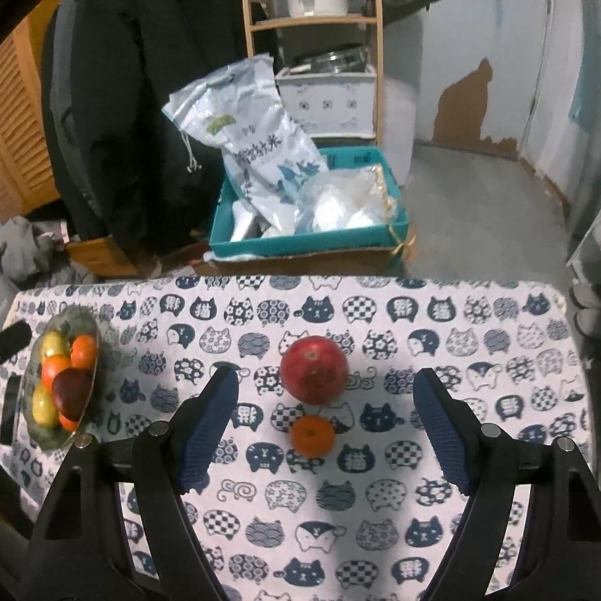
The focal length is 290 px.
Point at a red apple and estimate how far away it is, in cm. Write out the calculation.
Position in the image: (314, 368)
Endpoints: (280, 370), (348, 370)
Span in the image = 348 - 280 = 68 px
True span ≈ 6.7 cm
Distance = focal length × true span / span in the image = 290 × 6.7 / 68 = 28.6 cm
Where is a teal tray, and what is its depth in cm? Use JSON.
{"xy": [347, 157], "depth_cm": 60.1}
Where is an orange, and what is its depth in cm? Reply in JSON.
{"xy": [314, 437], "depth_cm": 24.9}
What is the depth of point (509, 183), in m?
1.152
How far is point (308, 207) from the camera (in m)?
0.490
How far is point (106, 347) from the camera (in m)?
0.342
